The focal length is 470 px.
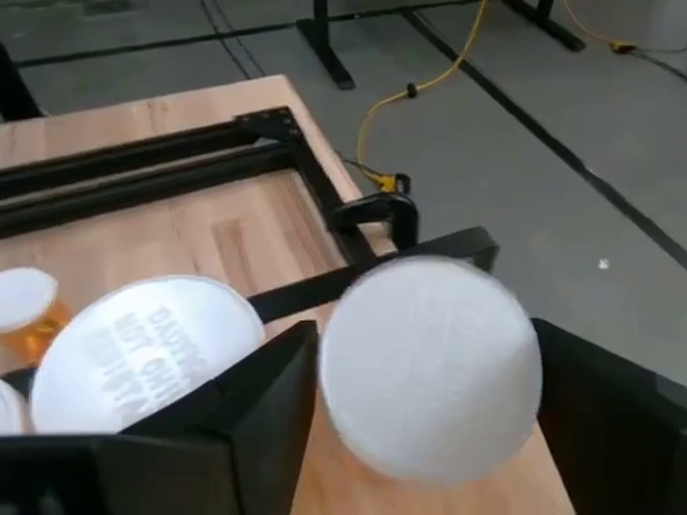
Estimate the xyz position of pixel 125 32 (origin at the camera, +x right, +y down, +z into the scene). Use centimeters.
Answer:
(-111.8, -116.1, 249.1)

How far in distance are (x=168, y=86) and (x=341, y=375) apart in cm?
234.4

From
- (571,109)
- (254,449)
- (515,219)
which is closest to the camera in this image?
(254,449)

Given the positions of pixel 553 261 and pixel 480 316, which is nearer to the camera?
pixel 480 316

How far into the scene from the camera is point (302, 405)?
3.50 inches

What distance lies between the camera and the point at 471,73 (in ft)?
7.34

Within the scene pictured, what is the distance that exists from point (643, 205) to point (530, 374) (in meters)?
1.89

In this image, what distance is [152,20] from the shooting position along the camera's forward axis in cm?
258.1

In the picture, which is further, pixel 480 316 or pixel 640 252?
pixel 640 252

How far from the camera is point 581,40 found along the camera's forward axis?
7.829 ft

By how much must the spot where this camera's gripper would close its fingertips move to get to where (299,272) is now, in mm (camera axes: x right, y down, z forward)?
(-55, -6, 276)

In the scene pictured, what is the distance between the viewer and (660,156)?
181.5 centimetres

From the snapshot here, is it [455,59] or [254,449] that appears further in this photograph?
[455,59]

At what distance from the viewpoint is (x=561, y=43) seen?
245.0 centimetres

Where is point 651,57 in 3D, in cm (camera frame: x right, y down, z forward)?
(165.0, -107.1, 234.2)

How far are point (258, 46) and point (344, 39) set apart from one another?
0.45m

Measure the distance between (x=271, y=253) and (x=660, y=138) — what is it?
2.13 metres

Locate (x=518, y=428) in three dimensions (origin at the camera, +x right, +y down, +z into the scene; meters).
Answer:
(0.033, 0.032, 0.084)

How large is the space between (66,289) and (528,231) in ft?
4.80

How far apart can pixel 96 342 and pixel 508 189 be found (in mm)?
1751

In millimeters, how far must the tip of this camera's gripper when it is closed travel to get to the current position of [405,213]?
292

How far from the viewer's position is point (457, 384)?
86mm

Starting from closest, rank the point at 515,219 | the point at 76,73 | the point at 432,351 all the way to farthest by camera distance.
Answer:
the point at 432,351 → the point at 515,219 → the point at 76,73

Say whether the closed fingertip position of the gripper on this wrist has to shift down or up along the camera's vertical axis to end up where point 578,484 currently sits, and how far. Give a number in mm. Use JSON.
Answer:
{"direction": "down", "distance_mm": 21}

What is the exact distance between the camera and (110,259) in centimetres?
39.6

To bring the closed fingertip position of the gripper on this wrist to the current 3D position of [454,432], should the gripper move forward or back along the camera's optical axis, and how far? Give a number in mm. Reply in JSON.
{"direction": "back", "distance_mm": 23}

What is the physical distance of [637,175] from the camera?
5.717 feet
